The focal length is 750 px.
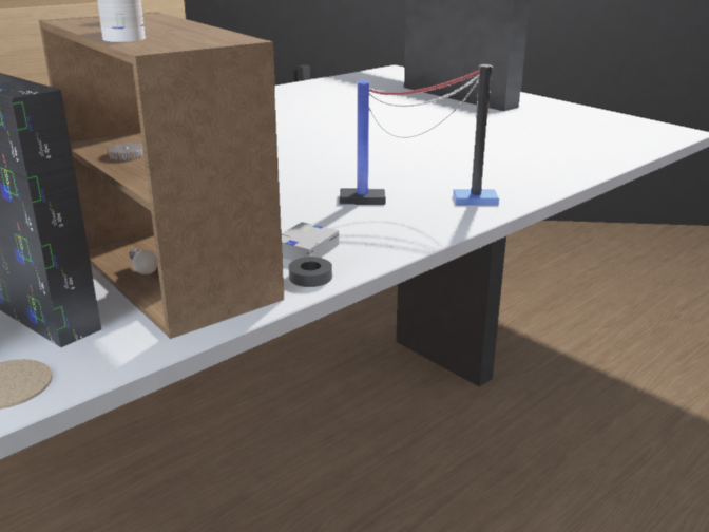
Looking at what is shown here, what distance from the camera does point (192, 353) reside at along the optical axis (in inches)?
37.30

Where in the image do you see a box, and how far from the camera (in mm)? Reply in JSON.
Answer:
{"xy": [19, 198], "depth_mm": 890}

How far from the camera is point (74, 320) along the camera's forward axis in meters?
0.961

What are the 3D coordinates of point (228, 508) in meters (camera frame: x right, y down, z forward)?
(-0.333, 0.640, 1.989)

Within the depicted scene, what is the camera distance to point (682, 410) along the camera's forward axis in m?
2.358

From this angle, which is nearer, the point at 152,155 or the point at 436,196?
the point at 152,155

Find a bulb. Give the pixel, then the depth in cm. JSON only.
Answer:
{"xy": [144, 261], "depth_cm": 110.1}

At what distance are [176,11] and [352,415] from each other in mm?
1527

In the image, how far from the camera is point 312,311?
1068mm

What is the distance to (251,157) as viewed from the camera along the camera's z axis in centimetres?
95.7

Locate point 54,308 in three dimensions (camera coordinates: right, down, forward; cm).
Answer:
(-36.9, 5.2, 93.4)

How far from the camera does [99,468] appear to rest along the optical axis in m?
2.135

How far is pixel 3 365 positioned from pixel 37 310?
3.24 inches

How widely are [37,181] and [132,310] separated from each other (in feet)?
0.797

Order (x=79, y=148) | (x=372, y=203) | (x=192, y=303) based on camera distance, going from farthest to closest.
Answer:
(x=372, y=203) → (x=79, y=148) → (x=192, y=303)

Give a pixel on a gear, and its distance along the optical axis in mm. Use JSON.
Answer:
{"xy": [126, 151], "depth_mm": 1056}

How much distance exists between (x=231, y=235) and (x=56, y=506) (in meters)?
1.374

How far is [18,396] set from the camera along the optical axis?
86.0 cm

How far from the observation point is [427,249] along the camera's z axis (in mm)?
1231

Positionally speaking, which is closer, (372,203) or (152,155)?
(152,155)
